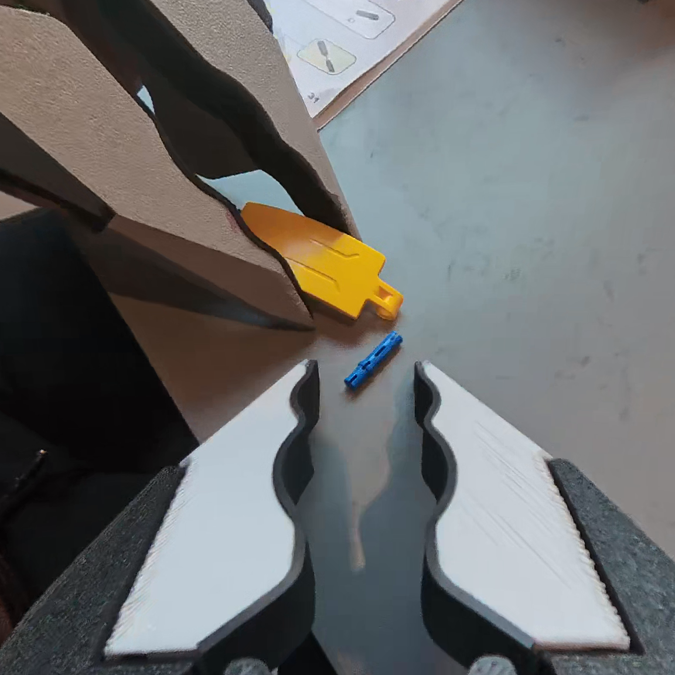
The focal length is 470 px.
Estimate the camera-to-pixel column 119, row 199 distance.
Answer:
120 mm
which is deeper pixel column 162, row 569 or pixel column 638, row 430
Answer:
Pixel column 638, row 430
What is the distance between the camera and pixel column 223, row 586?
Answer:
66 mm
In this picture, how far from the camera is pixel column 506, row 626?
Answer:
57 mm
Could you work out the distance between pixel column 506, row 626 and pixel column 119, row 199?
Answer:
119 mm
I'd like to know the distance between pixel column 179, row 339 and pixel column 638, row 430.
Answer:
153 mm
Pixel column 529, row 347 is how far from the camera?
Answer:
157 mm
